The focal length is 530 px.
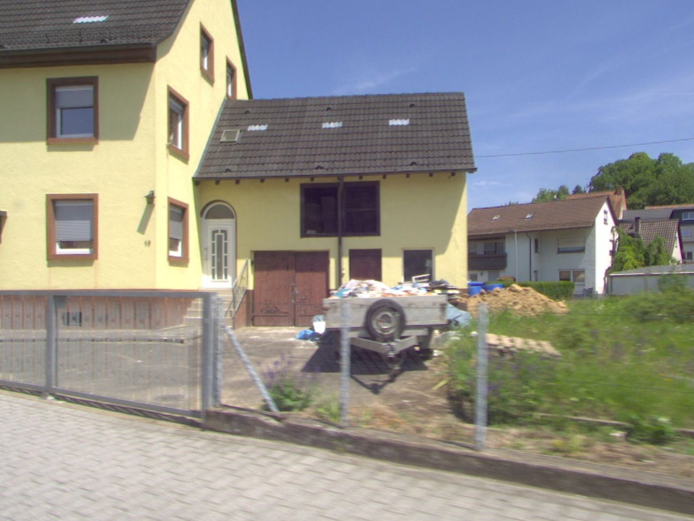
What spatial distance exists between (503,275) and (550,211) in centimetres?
742

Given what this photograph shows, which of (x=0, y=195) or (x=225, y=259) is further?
(x=225, y=259)

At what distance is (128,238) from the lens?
43.1ft

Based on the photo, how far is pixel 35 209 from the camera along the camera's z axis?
13.4 m

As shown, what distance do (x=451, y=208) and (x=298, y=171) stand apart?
14.9 feet

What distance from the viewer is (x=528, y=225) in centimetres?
5047

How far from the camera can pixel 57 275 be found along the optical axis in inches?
522

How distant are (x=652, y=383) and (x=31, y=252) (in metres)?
13.9

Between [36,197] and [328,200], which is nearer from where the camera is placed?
[36,197]

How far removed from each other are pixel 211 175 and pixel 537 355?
12207mm

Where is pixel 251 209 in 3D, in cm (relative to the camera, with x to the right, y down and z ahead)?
(-283, -145, 1574)

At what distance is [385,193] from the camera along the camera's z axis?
15322 millimetres

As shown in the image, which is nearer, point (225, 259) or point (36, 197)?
point (36, 197)

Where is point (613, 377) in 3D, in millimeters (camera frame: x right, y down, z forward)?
(2500, 1057, 4912)

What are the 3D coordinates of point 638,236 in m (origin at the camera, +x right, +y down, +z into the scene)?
(30.16, -2.35, 54.82)

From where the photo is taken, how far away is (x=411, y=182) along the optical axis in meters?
15.3

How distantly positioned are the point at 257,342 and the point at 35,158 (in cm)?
743

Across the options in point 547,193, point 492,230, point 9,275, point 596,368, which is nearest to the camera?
point 596,368

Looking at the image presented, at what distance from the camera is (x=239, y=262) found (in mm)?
15703

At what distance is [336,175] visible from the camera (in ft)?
48.8

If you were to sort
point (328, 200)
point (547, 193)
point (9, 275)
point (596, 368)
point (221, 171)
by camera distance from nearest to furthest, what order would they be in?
point (596, 368), point (9, 275), point (221, 171), point (328, 200), point (547, 193)

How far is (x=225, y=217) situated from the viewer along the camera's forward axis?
52.6 feet

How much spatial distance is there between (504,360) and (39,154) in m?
12.8
